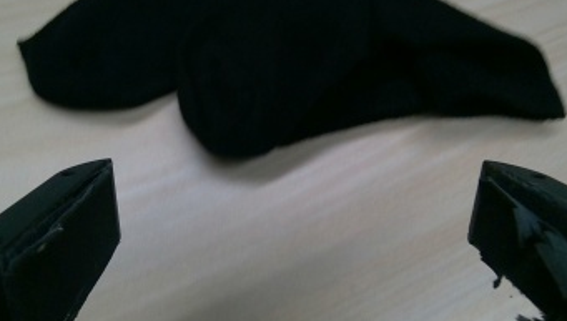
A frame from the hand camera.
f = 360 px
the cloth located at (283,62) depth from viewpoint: 18 cm.
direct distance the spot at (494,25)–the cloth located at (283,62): 13 cm.
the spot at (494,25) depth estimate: 21 cm.
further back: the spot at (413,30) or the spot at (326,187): The spot at (413,30).
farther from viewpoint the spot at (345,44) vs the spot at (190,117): The spot at (345,44).
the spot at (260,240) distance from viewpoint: 14 cm.
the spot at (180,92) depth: 16 cm.
